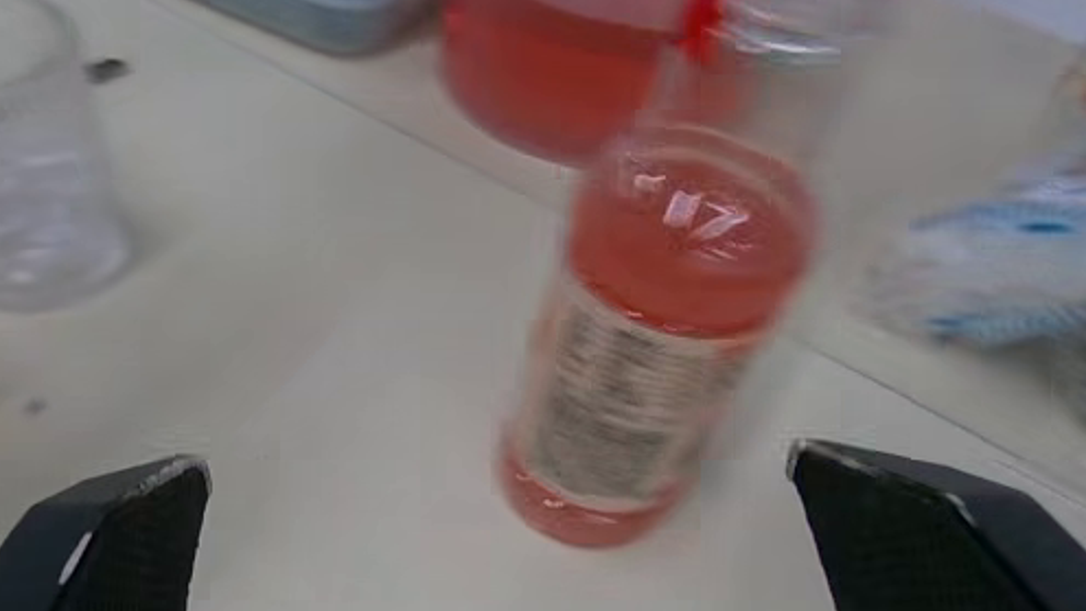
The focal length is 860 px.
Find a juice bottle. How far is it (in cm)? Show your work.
Location: (690, 239)
Edges: (598, 160), (805, 269)
Size in the image = sqrt((805 - 598)^2 + (269 - 160)^2) = 234 px
True size: about 5.6 cm
Distance = focal length * true size / size in the image = 860 * 5.6 / 234 = 20.6 cm
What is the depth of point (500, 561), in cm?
27.9
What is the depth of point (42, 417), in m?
0.296
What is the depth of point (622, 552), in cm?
28.4
